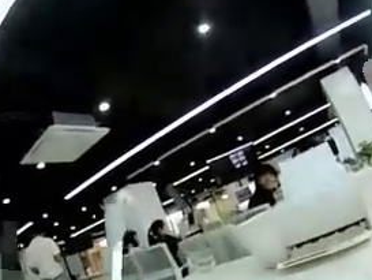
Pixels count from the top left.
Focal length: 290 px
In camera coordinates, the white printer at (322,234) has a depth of 2.2 feet.
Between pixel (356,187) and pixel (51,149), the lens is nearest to pixel (356,187).
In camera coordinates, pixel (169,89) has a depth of 13.1 feet.
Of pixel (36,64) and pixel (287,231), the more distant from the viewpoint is pixel (36,64).
